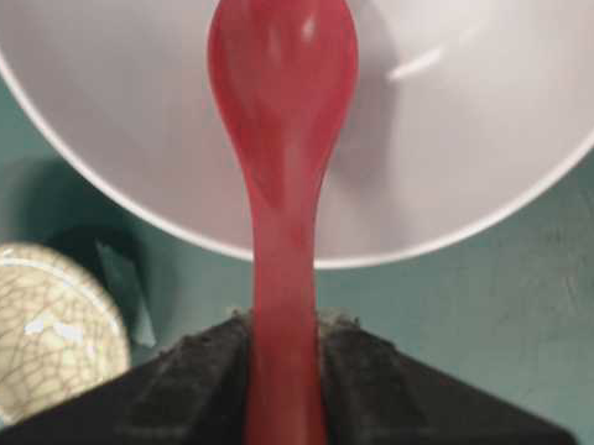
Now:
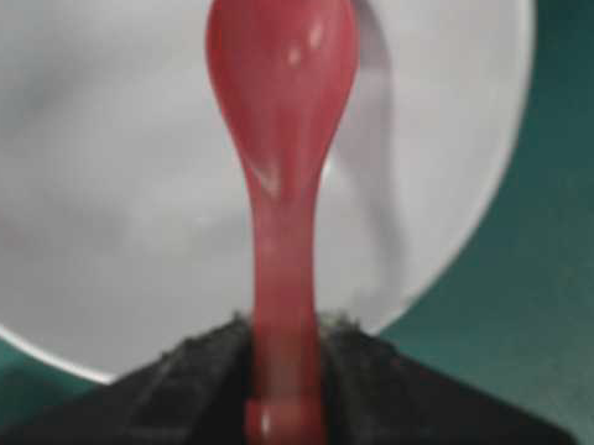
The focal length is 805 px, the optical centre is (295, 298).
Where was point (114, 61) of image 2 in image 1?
out of view
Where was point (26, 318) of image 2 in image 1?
[109, 160]
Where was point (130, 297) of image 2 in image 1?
[206, 144]
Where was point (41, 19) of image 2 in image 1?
out of view
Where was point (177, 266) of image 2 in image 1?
hidden
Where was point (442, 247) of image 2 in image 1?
[536, 176]
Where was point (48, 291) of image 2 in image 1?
[129, 130]
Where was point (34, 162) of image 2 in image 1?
out of view
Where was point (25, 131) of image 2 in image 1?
out of view
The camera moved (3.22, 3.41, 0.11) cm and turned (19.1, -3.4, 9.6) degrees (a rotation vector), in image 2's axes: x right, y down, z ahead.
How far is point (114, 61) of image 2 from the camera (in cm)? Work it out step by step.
In image 1: out of view, so can't triangulate
Depth by eye ≈ 23.0 cm
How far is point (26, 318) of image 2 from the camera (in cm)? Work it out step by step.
In image 1: (109, 160)
Lens distortion: small
With the camera's turn undone = (109, 160) rotated by (-19.1, 3.4, -9.6) degrees = (160, 459)
Disparity in y = 459 - 318 = 141 px
Pixels from centre = 459 - 298 = 161 px
Depth = (focal length × move down - pixels from centre × move ahead) / disparity = (805 × 3.41 - 161 × 0.11) / 141 = (2745.05 - 17.71) / 141 = 2727.34 / 141 = 19.3 cm
